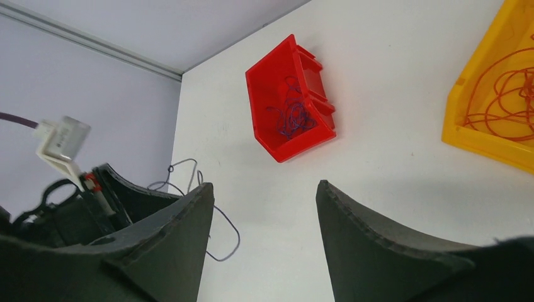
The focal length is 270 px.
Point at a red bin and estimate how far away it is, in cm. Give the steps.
Position in the image: (267, 135)
Endpoints: (272, 49), (303, 151)
Size in the image = sqrt((303 - 272)**2 + (151 - 49)**2) = 107 px
Physical size ~ 18.5 cm
Depth = focal length * physical size / size in the image = 270 * 18.5 / 107 = 46.7 cm
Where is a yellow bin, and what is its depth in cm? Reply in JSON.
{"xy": [478, 141], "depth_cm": 27.7}
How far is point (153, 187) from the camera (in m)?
0.85
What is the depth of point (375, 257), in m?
0.07
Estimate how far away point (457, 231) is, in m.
0.31
